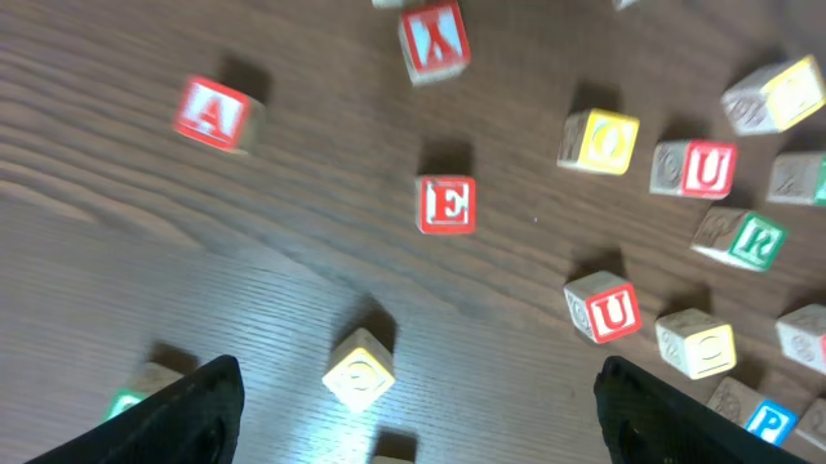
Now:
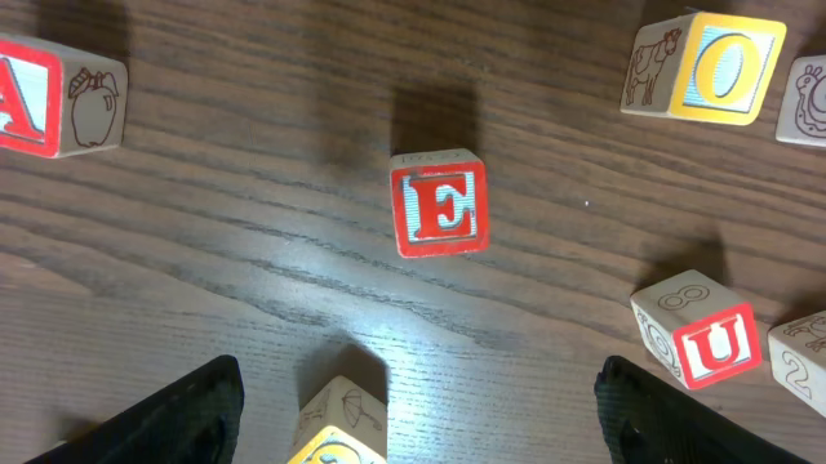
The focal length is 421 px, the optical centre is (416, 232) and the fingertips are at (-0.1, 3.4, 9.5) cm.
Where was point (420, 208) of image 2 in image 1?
[436, 202]
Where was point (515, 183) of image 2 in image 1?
[492, 202]
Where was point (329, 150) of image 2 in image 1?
[379, 169]
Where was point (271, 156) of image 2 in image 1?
[342, 170]
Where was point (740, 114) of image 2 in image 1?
[618, 167]
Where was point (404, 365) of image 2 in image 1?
[407, 324]
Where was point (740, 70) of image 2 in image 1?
[616, 142]
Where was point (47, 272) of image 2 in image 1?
[176, 231]
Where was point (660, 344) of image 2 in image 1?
[580, 315]
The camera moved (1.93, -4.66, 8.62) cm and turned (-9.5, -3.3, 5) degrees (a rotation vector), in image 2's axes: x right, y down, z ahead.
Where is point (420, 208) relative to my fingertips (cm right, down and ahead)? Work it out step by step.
Same point in image 1: (436, 202)
Lens distortion: small
Without the rotation = (436, 202) rotated by (9.5, 3.3, -5) degrees = (455, 127)
Disparity in y = 127 - 208 = -81 px
Pixels from centre = 127 - 232 = -105 px
Depth = (focal length * move down - pixels from centre * move ahead) / disparity = (421 * (-4.66) - (-105) * 8.62) / (-81) = (-1961.86 - (-905.1)) / (-81) = -1056.76 / (-81) = 13.0 cm
Right of the camera = (x - centre x) * depth / focal length = (420 - 416) * 13.0 / 421 = 0.1 cm
Down from the camera = (y - centre y) * depth / focal length = (208 - 232) * 13.0 / 421 = -0.7 cm
Offset = (right, down, depth) - fingertips = (0.1, -0.7, 13.0) - (-0.1, 3.4, 9.5) = (0.2, -4.1, 3.5) cm
Is that point where the fingertips would close? no
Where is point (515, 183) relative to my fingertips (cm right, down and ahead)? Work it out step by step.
Same point in image 1: (492, 202)
Lens distortion: small
Without the rotation = (492, 202) rotated by (9.5, 3.3, -5) degrees = (514, 122)
Disparity in y = 122 - 183 = -61 px
Pixels from centre = 122 - 232 = -110 px
Depth = (focal length * move down - pixels from centre * move ahead) / disparity = (421 * (-4.66) - (-110) * 8.62) / (-61) = (-1961.86 - (-948.2)) / (-61) = -1013.66 / (-61) = 16.6 cm
Right of the camera = (x - centre x) * depth / focal length = (515 - 416) * 16.6 / 421 = 3.9 cm
Down from the camera = (y - centre y) * depth / focal length = (183 - 232) * 16.6 / 421 = -1.9 cm
Offset = (right, down, depth) - fingertips = (3.9, -1.9, 16.6) - (-0.1, 3.4, 9.5) = (4.0, -5.3, 7.1) cm
Is that point where the fingertips would close? no
